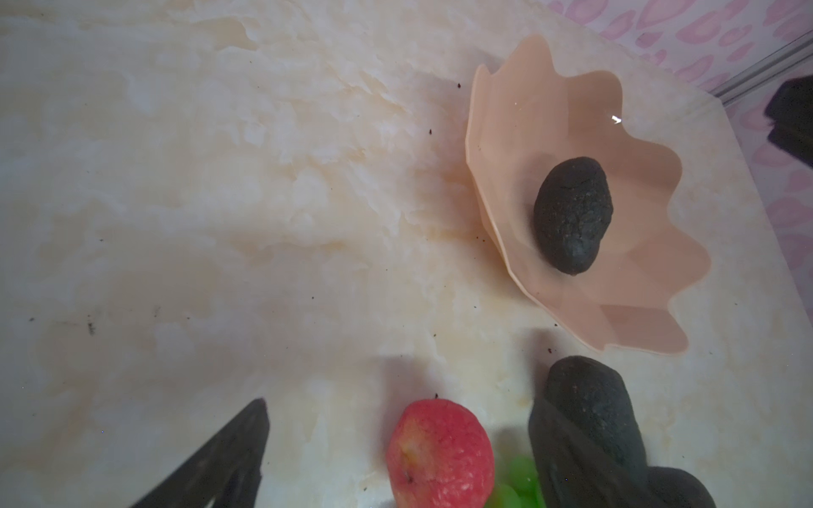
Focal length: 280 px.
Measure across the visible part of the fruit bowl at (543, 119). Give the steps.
True span ~ 24.2 cm
Edge pixels: (509, 57), (667, 353)
Apparent span = sqrt((667 - 509)**2 + (353 - 57)**2) = 336 px
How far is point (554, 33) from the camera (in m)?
0.395
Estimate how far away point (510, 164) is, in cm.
27.4
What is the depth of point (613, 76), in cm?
27.1
